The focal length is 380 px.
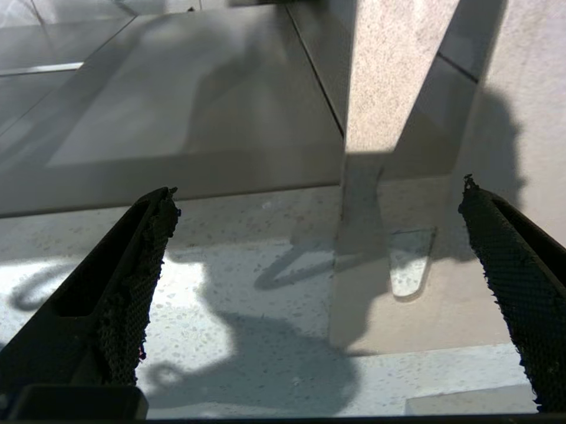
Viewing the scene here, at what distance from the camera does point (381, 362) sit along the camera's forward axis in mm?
241

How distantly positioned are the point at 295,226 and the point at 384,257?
0.045m

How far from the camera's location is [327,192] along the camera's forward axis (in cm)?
19.8

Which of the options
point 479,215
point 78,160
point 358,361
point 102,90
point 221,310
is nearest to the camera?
point 479,215

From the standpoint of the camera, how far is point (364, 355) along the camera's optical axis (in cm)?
22.7

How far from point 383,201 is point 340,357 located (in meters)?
0.121

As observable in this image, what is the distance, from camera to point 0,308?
186 mm

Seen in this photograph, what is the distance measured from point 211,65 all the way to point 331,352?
363mm

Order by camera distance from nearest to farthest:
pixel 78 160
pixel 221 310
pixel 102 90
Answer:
pixel 221 310 < pixel 78 160 < pixel 102 90

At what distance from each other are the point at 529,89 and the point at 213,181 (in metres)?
0.190

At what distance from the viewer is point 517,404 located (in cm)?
26.2

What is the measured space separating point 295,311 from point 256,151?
0.445 feet

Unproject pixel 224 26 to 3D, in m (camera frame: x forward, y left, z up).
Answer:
(0.599, 0.092, 0.293)

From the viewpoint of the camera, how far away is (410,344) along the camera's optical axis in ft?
0.729

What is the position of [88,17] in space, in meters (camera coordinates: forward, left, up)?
(0.710, 0.365, 0.364)

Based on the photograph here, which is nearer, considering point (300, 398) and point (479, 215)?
point (479, 215)

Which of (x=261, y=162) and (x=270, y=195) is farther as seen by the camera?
(x=261, y=162)

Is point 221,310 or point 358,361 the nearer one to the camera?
point 221,310

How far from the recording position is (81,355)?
0.219ft

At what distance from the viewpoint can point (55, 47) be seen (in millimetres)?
567

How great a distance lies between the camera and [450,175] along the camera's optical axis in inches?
6.01

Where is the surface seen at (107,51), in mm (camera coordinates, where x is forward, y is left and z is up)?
(528, 245, 224)

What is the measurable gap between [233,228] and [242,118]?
0.596 ft
